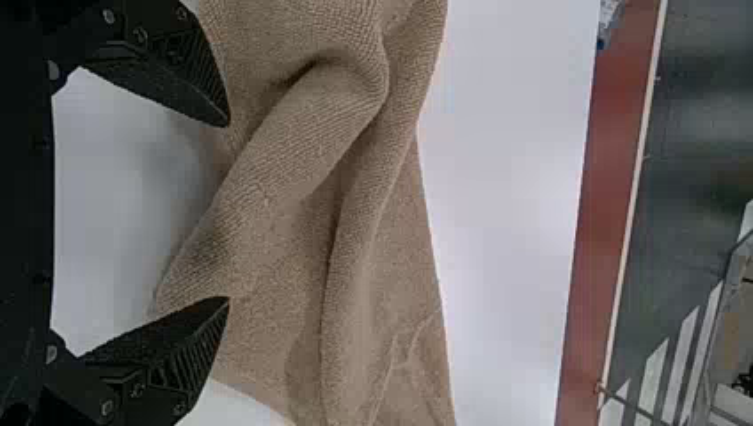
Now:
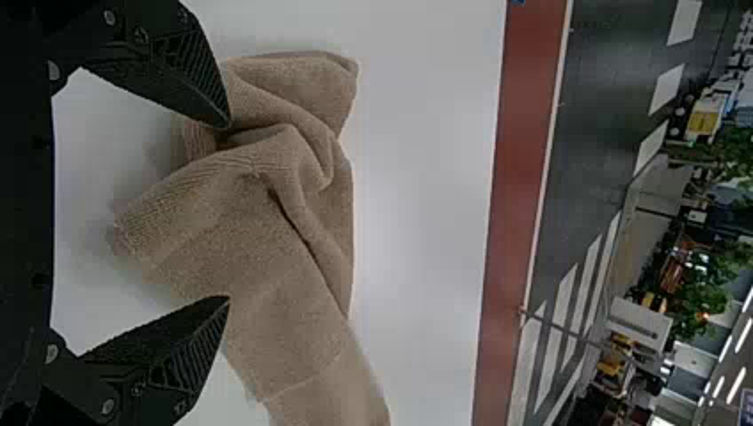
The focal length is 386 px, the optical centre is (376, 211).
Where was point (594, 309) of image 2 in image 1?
[691, 397]
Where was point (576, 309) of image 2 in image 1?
[668, 394]
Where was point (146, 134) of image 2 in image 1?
[133, 125]
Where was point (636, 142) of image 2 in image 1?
[741, 203]
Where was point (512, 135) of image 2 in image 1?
[590, 188]
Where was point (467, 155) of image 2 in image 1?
[549, 193]
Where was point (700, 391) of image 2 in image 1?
out of view
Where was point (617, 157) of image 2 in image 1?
[717, 217]
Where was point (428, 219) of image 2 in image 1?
[498, 268]
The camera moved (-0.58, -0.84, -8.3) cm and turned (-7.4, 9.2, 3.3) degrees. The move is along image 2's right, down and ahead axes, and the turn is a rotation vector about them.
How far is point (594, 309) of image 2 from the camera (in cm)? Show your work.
In image 1: (691, 397)
Lens distortion: small
With the camera's turn undone = (691, 397) rotated by (7.4, -9.2, -3.3) degrees = (595, 309)
Shift in x = 595 - 594 = 1 px, too small to triangulate
Estimated depth ~ 606.2 cm
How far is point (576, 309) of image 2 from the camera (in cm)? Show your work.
In image 1: (668, 394)
Lens distortion: small
With the camera's turn undone = (668, 394) rotated by (7.4, -9.2, -3.3) degrees = (577, 309)
Shift in x = 577 - 576 = 1 px, too small to triangulate
Estimated depth ~ 517.1 cm
